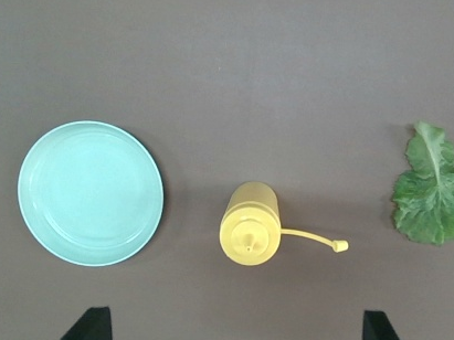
Measured from the camera, the closer of the yellow squeeze bottle and the green lettuce leaf is the yellow squeeze bottle.
Width-wise, the mint-green plate comes in at 19.6cm.
The estimated depth of the mint-green plate from the camera is 59.1cm.
